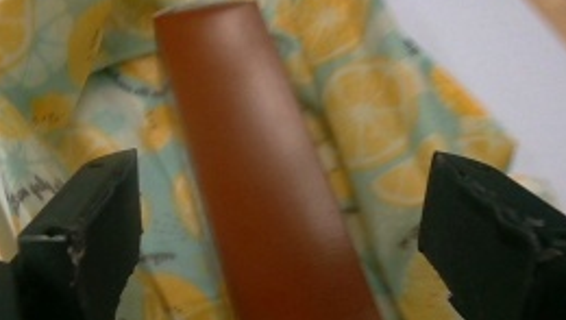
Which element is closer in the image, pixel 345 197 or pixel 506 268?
pixel 506 268

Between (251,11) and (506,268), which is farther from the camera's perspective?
(251,11)

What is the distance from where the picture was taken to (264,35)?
0.682ft

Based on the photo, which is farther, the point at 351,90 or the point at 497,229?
the point at 351,90

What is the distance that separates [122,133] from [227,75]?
0.228ft

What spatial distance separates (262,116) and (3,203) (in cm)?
11.3

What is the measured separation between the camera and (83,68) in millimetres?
205

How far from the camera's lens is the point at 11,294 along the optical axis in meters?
0.060

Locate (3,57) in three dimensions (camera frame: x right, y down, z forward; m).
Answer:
(-0.102, -0.037, 0.162)

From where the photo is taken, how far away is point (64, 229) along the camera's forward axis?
2.66 inches

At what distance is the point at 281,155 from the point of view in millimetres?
184

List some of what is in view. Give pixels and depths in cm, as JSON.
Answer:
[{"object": "case", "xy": [242, 99], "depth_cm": 19.1}]

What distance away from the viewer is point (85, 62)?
204 mm

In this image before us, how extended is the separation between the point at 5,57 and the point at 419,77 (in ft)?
0.517

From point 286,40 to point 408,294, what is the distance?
0.440 ft

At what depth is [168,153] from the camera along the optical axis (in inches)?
9.16

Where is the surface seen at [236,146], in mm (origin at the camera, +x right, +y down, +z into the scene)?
(-18, -5, 181)

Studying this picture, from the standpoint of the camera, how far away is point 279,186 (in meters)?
0.178
